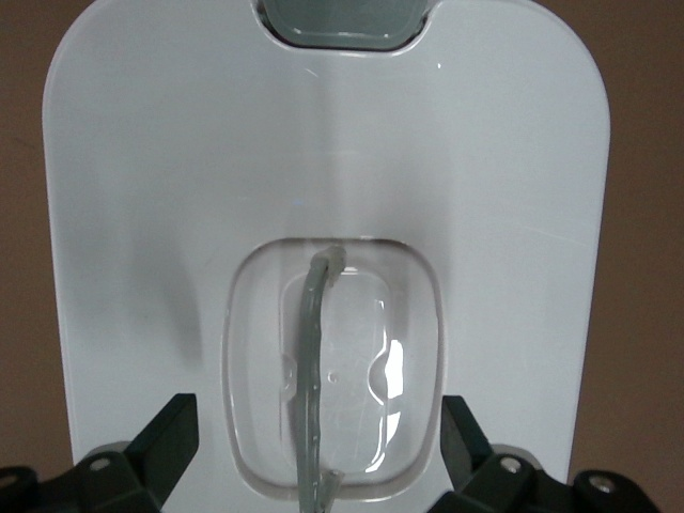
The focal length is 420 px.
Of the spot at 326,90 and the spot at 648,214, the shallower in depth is the spot at 326,90.
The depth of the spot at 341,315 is 7 inches.
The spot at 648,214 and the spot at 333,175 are 12 inches apart.
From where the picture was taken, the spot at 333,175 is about 7 inches away.
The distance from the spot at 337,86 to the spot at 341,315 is 4 inches.
